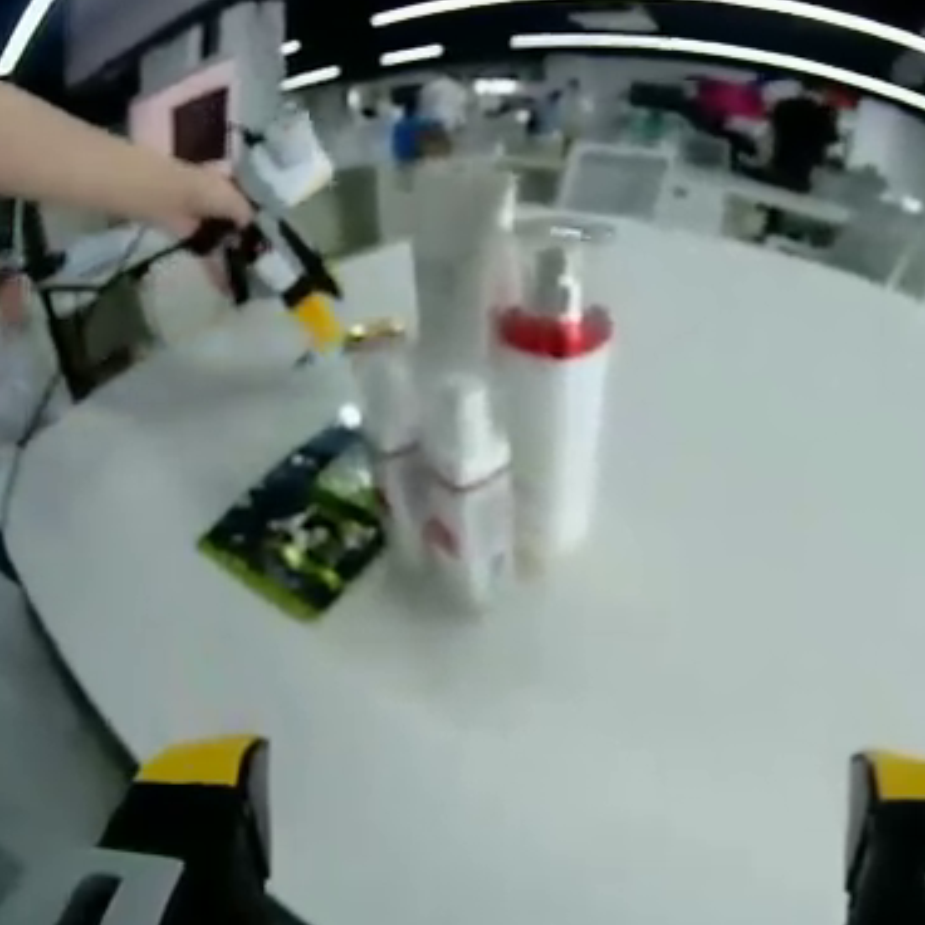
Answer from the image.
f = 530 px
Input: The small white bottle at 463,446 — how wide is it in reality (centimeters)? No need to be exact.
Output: 3
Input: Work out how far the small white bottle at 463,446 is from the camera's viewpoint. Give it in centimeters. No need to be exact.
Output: 19
